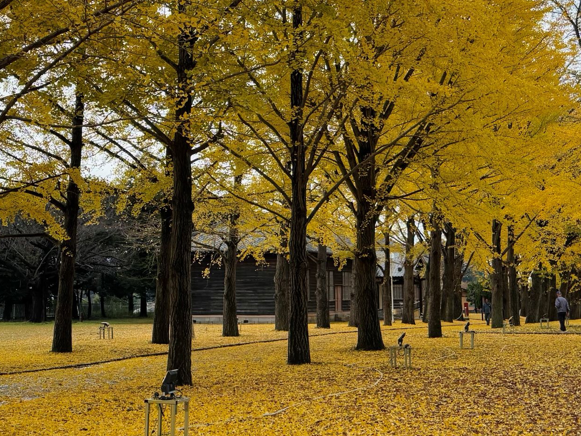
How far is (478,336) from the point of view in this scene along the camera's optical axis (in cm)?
2234

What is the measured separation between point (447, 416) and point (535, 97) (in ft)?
25.1

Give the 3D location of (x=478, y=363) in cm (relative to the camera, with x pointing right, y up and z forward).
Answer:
(352, -269, 1413)

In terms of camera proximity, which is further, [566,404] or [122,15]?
[566,404]

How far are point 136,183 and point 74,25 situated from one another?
889 cm

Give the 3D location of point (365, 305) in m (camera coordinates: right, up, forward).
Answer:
(1.69, -1.93, 16.80)

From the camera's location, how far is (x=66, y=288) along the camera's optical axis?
18.5 meters

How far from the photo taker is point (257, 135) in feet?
43.1

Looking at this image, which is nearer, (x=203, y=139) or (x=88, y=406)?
(x=88, y=406)

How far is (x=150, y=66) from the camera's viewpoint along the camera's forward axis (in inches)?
406

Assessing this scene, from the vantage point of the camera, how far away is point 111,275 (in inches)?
1685

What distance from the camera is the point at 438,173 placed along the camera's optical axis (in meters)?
15.0

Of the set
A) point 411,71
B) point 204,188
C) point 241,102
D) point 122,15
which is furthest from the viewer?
point 204,188

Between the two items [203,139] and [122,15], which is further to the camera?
[203,139]

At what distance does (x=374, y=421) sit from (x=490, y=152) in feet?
24.2

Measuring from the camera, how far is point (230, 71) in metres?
10.7

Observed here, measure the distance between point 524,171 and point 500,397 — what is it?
692 cm

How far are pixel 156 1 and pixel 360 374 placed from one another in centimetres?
731

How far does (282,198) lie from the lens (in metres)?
18.5

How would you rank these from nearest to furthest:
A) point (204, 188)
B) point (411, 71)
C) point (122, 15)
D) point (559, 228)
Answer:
point (122, 15) → point (411, 71) → point (204, 188) → point (559, 228)

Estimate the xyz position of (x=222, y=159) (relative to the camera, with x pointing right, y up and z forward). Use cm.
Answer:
(-147, 128, 1553)

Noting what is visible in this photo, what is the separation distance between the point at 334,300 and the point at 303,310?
29306 mm

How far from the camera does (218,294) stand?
38533 mm
